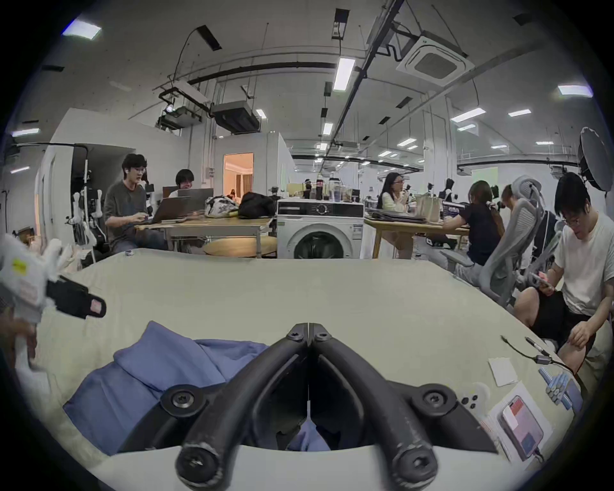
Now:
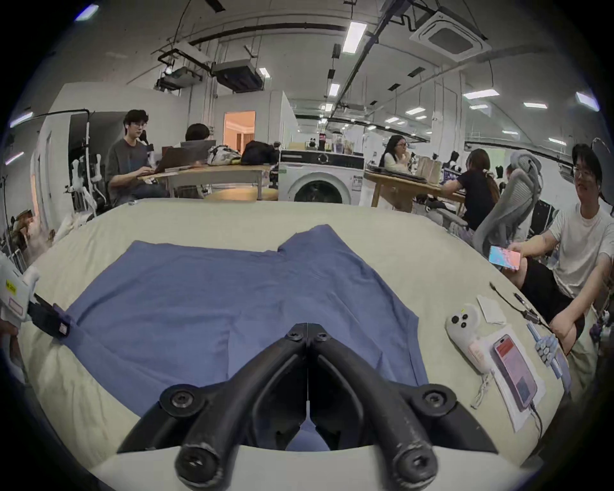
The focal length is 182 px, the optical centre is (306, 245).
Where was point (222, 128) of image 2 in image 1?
[222, 169]
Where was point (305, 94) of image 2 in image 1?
[301, 134]
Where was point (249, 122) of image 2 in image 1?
[247, 163]
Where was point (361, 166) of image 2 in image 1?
[360, 214]
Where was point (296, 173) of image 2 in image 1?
[295, 225]
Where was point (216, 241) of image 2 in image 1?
[214, 320]
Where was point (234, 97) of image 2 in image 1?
[233, 139]
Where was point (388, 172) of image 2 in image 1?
[387, 216]
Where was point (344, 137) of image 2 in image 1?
[341, 183]
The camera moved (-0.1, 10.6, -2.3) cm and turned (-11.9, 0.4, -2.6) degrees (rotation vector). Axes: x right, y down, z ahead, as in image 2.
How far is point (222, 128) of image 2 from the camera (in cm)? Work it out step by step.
Same point in image 1: (222, 169)
Lens distortion: too large to triangulate
Estimated depth ≈ 478.5 cm
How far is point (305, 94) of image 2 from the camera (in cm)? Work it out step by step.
Same point in image 1: (301, 134)
Lens distortion: too large to triangulate
Estimated depth ≈ 577.8 cm
